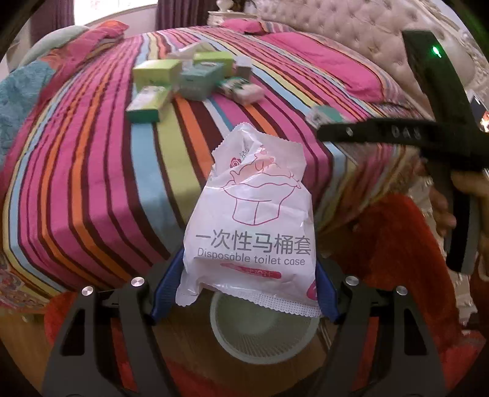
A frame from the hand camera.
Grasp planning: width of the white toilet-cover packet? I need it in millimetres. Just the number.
63

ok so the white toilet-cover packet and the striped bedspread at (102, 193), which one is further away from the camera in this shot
striped bedspread

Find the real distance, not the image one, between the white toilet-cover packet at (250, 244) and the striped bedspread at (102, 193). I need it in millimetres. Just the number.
189

